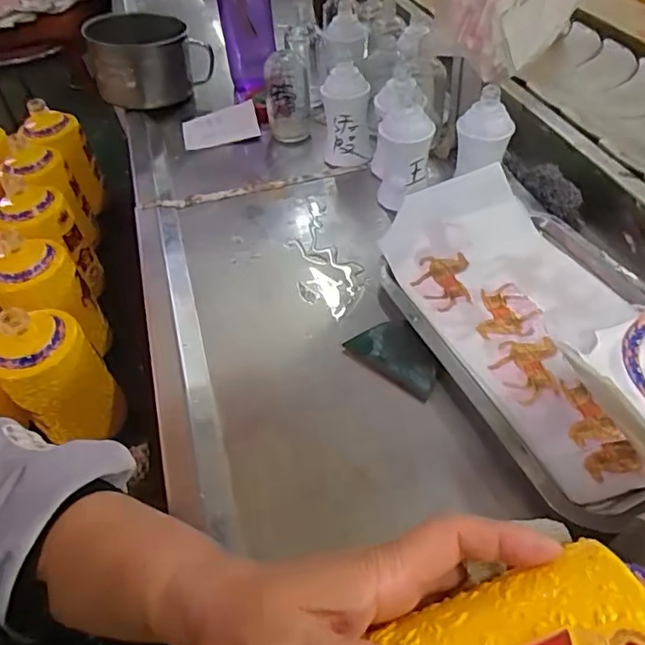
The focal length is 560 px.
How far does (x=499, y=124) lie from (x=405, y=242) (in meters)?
0.15

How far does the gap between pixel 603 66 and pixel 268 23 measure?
498mm

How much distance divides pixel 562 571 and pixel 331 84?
21.59 inches

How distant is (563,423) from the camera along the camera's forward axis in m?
0.41

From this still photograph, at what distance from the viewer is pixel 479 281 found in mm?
519

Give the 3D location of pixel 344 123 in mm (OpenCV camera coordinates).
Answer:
(25, -226, 634)

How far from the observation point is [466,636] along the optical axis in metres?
0.20

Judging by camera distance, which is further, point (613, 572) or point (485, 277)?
point (485, 277)

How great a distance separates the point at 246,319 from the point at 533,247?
0.955 ft

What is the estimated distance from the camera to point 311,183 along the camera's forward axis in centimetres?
65.4

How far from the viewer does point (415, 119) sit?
0.55 metres

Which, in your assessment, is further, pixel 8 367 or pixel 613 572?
pixel 8 367

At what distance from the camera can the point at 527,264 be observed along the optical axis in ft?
1.75

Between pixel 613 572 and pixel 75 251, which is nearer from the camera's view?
pixel 613 572

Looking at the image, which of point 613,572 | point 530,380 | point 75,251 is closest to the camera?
point 613,572

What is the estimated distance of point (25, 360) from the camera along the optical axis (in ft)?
1.71

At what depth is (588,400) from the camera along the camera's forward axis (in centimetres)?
42.4

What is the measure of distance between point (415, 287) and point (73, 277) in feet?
1.27

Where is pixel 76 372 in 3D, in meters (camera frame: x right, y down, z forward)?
(-0.239, 0.048, 0.545)

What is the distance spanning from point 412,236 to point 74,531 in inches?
15.72

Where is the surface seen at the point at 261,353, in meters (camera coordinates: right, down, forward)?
(-0.054, 0.028, 0.498)

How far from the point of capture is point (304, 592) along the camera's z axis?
0.692ft

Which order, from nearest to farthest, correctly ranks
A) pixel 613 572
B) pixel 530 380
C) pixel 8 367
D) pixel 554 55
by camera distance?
pixel 613 572
pixel 530 380
pixel 8 367
pixel 554 55
